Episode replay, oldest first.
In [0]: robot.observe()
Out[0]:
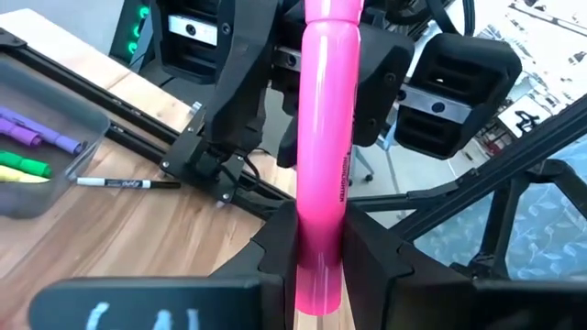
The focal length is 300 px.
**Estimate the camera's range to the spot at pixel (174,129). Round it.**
I'd estimate 0.52 m.

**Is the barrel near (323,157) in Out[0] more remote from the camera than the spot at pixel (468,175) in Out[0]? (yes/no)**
no

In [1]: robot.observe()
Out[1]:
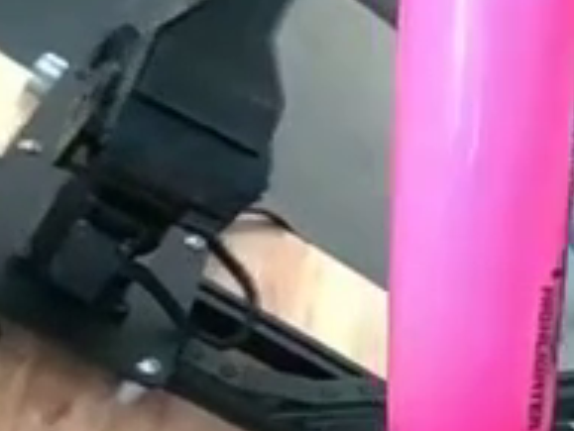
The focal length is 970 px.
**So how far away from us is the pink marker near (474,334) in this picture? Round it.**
Maybe 0.09 m.

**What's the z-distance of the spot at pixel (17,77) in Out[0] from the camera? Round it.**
Maybe 0.40 m.

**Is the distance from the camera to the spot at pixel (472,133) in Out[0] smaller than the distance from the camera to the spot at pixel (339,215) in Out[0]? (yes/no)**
no

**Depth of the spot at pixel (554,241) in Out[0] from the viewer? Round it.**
About 1.80 m from the camera.

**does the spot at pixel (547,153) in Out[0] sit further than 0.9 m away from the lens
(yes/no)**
no

